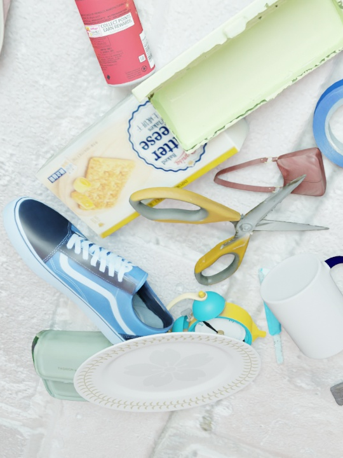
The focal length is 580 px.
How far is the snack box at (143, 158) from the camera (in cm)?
60.6
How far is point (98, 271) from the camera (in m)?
0.651
